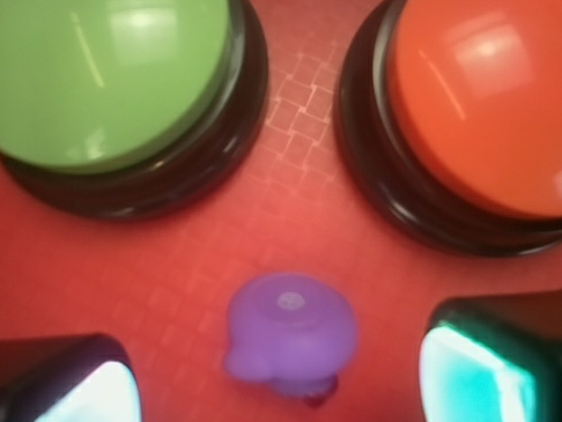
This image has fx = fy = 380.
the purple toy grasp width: 3.0 cm.
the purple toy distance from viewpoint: 8.2 cm.
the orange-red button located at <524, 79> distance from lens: 8.2 cm.
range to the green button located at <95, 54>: 8.4 cm.
